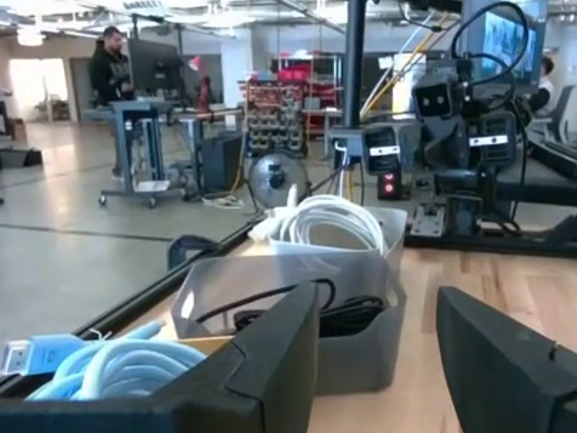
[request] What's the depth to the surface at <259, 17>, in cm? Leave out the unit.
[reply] 406.5
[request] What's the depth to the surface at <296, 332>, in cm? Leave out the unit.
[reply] 8.0
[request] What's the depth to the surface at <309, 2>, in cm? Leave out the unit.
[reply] 393.5
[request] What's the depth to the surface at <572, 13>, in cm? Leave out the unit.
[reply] 309.5
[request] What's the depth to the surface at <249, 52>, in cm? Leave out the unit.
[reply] 418.0
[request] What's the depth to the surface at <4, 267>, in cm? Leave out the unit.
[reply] 268.6
